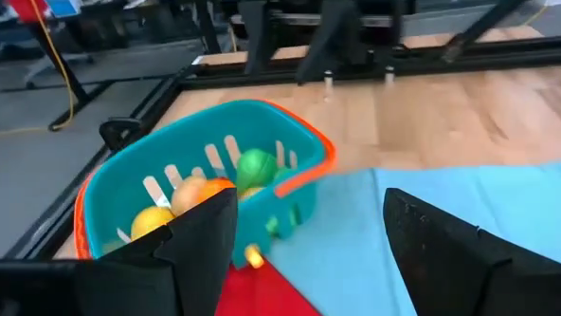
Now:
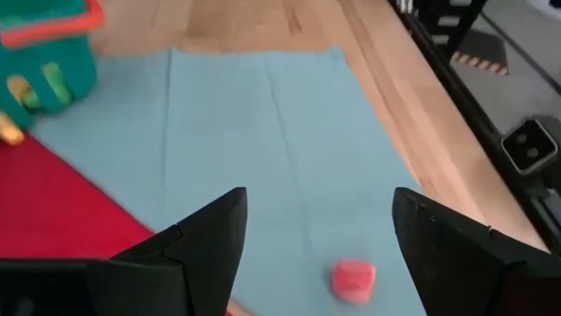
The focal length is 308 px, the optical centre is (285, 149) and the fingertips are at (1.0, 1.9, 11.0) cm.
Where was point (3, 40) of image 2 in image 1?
[277, 192]
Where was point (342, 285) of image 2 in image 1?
out of view
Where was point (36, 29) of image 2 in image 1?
[297, 179]
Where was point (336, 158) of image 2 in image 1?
out of view
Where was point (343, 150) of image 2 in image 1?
out of view
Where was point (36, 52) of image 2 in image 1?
[291, 195]
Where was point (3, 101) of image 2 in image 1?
[259, 235]
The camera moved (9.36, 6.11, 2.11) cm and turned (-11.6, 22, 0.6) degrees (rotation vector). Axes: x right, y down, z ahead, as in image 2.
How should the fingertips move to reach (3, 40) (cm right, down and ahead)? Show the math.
Same point in image 1: (277, 192)
Lens distortion: small
Without the rotation = (277, 192) rotated by (11.6, -22, -0.6) degrees = (151, 130)
Parallax in x = 151 − 3 = 148 px
Pixels from centre = 151 − 285 = -134 px
Depth = (focal length × move right − pixels from centre × move ahead) ÷ parallax = (308 × 9.36 − (-134) × 2.11) ÷ 148 = (2882.88 − (-282.74)) ÷ 148 = 3165.62 ÷ 148 = 21.4 cm
Right of the camera ≈ -19.9 cm
Down from the camera ≈ -7.7 cm
From the fingertips = (right, down, depth) − fingertips = (-19.9, -7.7, 21.4) − (1.0, 1.9, 11.0) = (-20.9, -9.6, 10.4) cm
Would closing now pinch that exact spot? no
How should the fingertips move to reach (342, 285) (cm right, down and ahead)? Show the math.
Same point in image 1: out of view, so can't triangulate
Depth by eye ≈ 20.7 cm
Right of the camera = (x − centre x) × depth ÷ focal length = (342 − 285) × 20.7 ÷ 308 = 3.8 cm
Down from the camera = (y − centre y) × depth ÷ focal length = (285 − 149) × 20.7 ÷ 308 = 9.1 cm
From the fingertips = (right, down, depth) − fingertips = (3.8, 9.1, 20.7) − (1.0, 1.9, 11.0) = (2.8, 7.2, 9.7) cm
Would closing now pinch that exact spot? no
